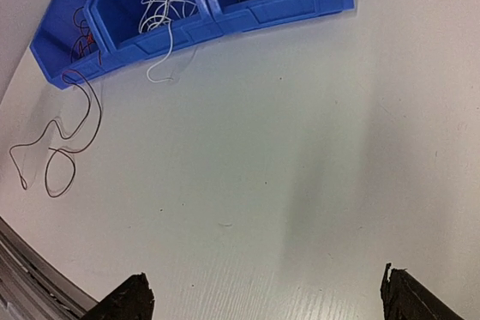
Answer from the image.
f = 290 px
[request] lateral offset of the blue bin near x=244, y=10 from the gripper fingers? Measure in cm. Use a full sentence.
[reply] The arm's lateral step to align the jaws with the blue bin near x=244, y=10 is 2.2 cm left.
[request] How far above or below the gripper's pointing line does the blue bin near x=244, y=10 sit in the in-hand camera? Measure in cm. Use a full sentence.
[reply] To bring the jaws onto the blue bin near x=244, y=10 vertically in the wrist view, the gripper should travel 8.5 cm up.
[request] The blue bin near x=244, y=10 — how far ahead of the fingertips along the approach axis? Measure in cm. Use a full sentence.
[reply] The approach-axis offset between the TCP and the blue bin near x=244, y=10 is 26.5 cm.
